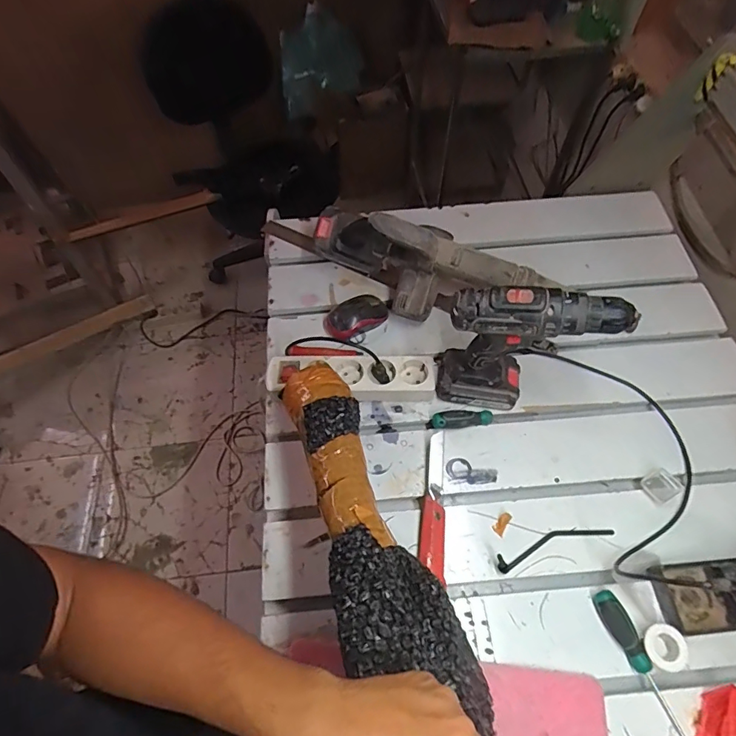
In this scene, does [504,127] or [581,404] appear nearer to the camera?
[581,404]

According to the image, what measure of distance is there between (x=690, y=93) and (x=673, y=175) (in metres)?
0.287

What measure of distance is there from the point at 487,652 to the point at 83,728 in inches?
15.59

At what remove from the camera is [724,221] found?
33.63 inches

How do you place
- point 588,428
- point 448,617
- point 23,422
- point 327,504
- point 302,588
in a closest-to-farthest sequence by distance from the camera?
point 448,617, point 327,504, point 302,588, point 588,428, point 23,422

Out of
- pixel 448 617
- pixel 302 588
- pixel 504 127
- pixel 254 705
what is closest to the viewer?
pixel 254 705

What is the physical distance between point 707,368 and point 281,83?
5.322 ft

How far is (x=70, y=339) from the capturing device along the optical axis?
1.583 metres

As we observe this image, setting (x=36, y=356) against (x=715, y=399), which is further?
(x=36, y=356)

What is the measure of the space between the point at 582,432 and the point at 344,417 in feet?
1.114

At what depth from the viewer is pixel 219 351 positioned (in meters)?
1.586

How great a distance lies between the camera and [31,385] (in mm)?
1546

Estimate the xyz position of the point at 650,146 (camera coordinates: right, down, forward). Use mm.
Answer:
(464, -364, 761)

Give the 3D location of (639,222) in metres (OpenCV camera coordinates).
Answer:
(0.464, -0.250, 0.792)

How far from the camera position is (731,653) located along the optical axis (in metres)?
0.505

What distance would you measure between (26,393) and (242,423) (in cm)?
73.4

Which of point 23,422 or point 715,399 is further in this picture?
point 23,422

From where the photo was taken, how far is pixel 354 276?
751 mm

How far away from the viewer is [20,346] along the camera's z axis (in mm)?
1560

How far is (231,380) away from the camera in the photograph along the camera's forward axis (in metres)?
1.562

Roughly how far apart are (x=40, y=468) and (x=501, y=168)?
1.955 m

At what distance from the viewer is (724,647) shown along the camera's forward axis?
0.507 meters

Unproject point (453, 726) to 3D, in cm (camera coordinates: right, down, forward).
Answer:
(5.1, 21.6, 27.8)
